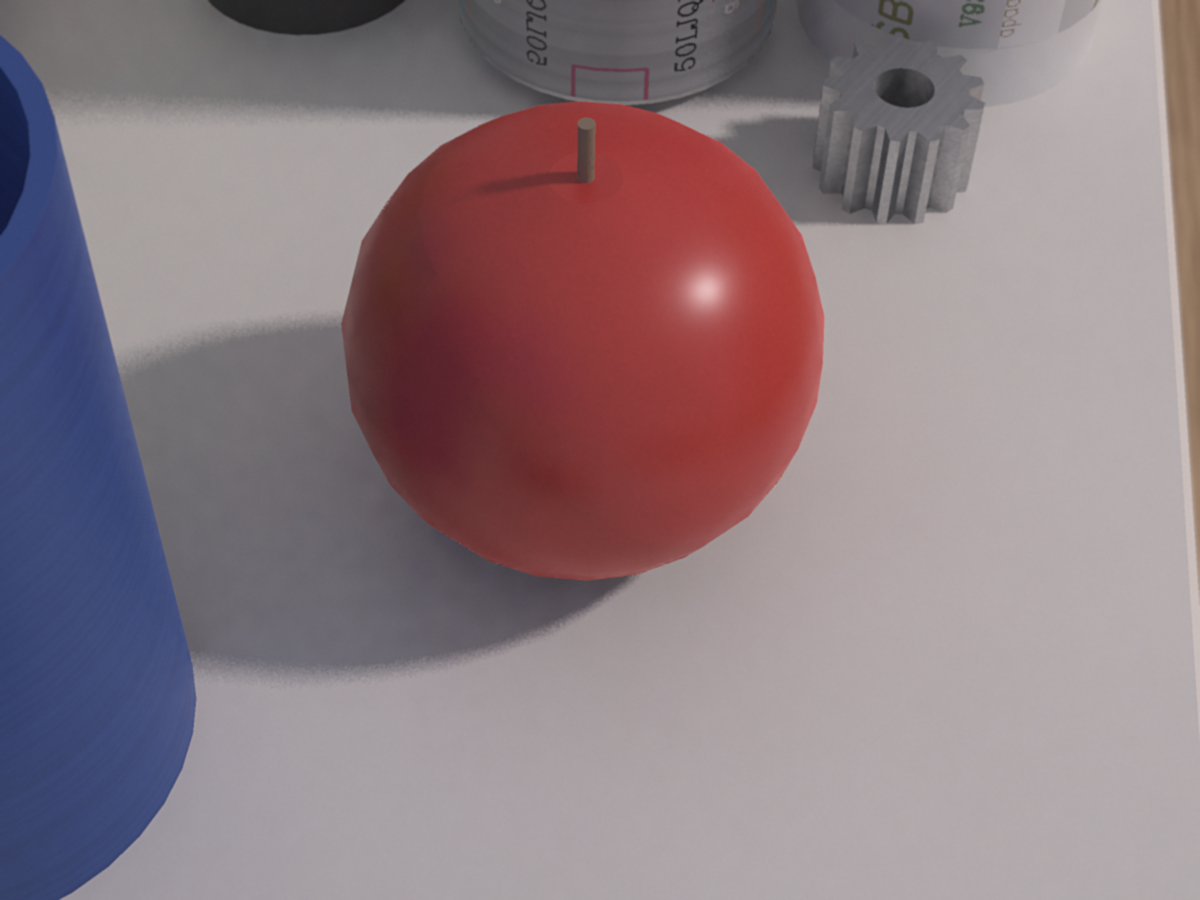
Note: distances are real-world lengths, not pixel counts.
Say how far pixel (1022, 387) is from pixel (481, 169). Roughly 116 millimeters.
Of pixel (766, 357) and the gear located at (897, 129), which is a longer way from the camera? The gear located at (897, 129).
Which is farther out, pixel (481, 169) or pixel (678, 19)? Pixel (678, 19).
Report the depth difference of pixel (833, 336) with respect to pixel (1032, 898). Roughly 71 millimeters.
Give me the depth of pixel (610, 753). Roughly 310 millimeters.
